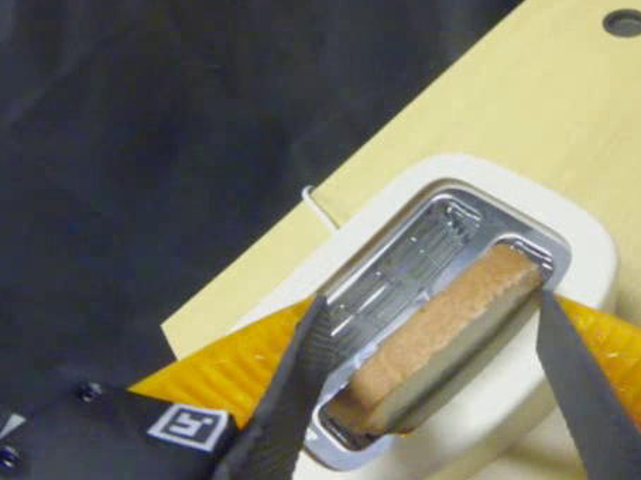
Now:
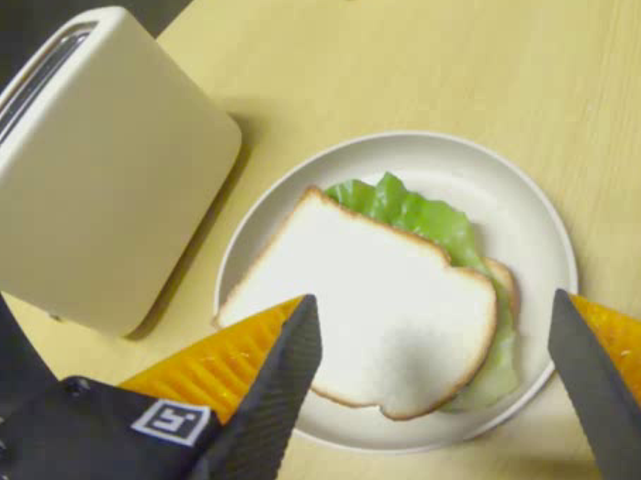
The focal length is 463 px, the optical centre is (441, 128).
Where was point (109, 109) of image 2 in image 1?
[540, 395]
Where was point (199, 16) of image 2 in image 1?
[498, 77]
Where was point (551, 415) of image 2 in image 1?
out of view
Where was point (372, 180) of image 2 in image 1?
out of view
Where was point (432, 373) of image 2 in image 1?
out of view
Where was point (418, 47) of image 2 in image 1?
out of view
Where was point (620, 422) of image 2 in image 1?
on the gripper
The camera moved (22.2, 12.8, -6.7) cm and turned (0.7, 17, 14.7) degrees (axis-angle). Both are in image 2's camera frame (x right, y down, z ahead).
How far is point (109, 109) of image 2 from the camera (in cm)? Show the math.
In image 1: (540, 395)
Lens distortion: too large to triangulate
Estimated depth ≈ 22.6 cm
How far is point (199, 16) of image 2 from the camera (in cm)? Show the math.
In image 1: (498, 77)
Lens distortion: too large to triangulate
Estimated depth ≈ 54.5 cm
